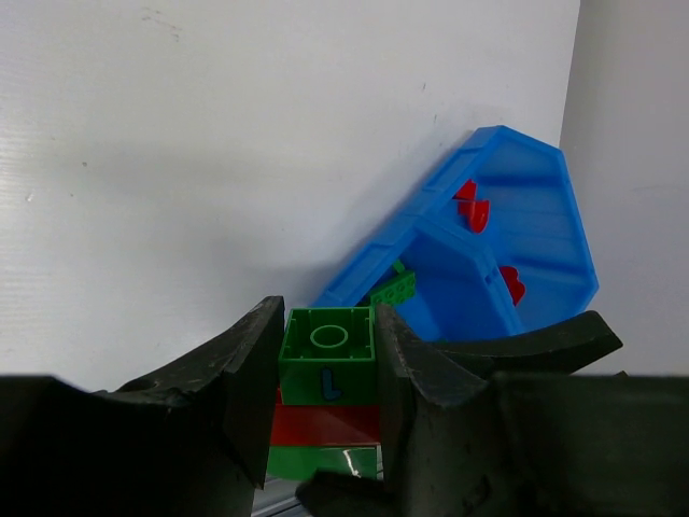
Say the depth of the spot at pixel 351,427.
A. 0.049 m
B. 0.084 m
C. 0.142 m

C

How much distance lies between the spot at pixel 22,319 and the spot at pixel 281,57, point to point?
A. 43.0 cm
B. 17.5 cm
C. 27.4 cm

C

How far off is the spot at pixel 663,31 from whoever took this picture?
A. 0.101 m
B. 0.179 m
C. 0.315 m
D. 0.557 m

D

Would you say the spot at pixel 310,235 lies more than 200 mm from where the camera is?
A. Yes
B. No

A

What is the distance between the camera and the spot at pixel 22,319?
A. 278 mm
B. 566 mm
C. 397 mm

A

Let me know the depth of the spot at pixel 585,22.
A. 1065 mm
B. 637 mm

B

